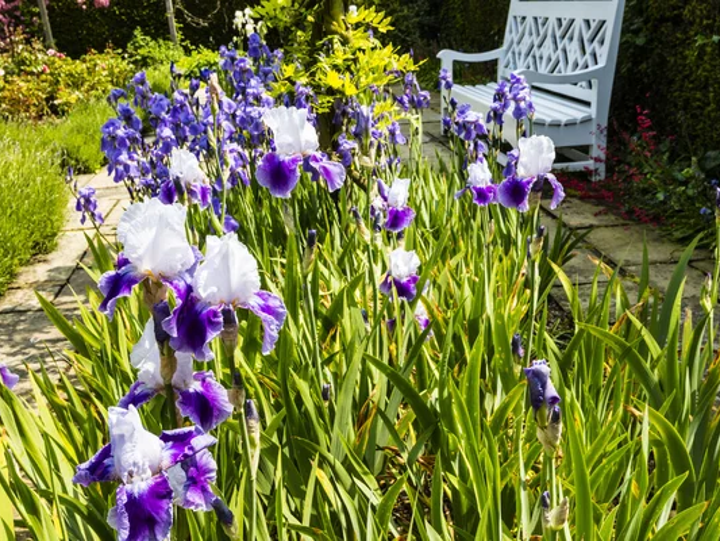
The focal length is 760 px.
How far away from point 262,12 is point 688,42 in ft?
8.74

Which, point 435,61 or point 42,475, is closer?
point 42,475

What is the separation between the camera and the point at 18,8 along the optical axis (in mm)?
12651

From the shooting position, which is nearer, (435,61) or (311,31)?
(311,31)

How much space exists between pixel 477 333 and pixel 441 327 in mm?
112

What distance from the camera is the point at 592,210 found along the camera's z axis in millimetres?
4743

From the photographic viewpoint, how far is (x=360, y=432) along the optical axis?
5.92 ft

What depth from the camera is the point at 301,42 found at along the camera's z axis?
12.3 ft

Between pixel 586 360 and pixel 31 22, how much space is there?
1308 centimetres

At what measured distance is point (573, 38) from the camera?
19.0ft

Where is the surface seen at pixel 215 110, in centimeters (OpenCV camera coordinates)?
(-46, -51, 242)

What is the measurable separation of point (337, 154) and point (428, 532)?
224cm

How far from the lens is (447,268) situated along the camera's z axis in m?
2.48

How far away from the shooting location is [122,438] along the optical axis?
2.87 feet

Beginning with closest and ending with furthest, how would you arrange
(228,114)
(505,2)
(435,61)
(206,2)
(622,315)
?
(622,315), (228,114), (505,2), (435,61), (206,2)

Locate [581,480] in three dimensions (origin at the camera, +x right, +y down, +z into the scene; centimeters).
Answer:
(37, 35, 127)

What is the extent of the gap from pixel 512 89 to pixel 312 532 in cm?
227

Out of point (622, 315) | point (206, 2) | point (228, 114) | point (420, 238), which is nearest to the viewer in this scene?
point (622, 315)

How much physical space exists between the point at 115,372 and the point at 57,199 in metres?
3.61

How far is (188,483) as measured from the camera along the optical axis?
3.25 ft

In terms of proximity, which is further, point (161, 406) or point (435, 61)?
point (435, 61)

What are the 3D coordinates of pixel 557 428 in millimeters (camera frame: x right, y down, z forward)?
(277, 221, 1067)

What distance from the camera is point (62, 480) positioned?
158cm
